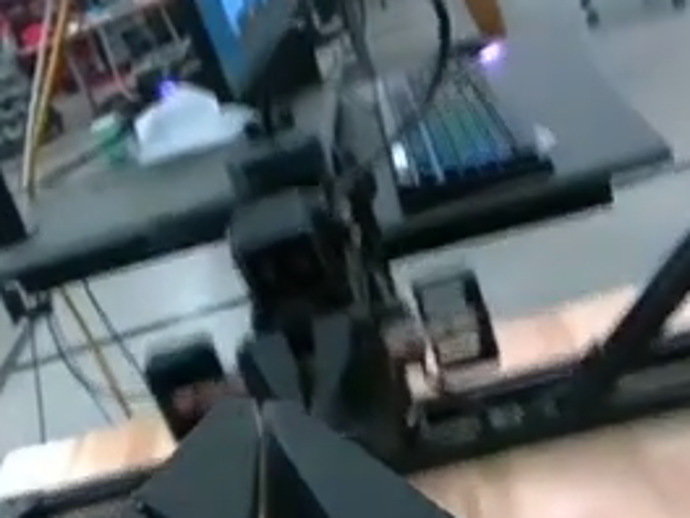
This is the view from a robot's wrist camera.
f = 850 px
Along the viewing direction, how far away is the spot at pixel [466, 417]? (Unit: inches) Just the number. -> 25.7
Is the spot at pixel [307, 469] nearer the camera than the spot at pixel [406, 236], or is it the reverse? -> spot at pixel [307, 469]
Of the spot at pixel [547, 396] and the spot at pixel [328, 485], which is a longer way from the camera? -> spot at pixel [547, 396]
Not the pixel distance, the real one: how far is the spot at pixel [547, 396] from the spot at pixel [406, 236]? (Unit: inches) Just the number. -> 18.3
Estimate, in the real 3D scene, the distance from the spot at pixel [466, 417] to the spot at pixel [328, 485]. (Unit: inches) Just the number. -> 23.1
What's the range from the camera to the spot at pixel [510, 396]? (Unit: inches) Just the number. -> 25.8
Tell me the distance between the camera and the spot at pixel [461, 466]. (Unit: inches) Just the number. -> 24.9
